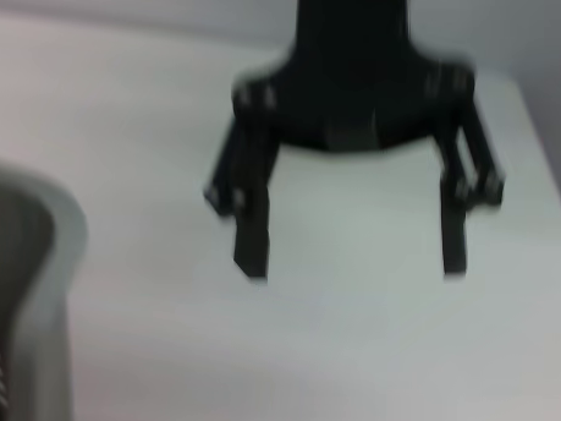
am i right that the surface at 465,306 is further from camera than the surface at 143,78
No
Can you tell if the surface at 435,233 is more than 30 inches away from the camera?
No
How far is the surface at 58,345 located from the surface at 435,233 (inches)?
Around 15.2 inches
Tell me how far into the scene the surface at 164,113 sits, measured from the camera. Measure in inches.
Around 26.4 inches
